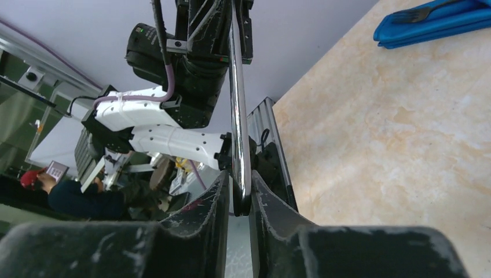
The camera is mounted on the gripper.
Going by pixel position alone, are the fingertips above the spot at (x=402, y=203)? Yes.
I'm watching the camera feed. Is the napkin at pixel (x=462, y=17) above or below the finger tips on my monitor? Above.
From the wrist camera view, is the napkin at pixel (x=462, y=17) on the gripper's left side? No.
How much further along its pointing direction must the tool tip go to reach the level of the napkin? 296 mm.
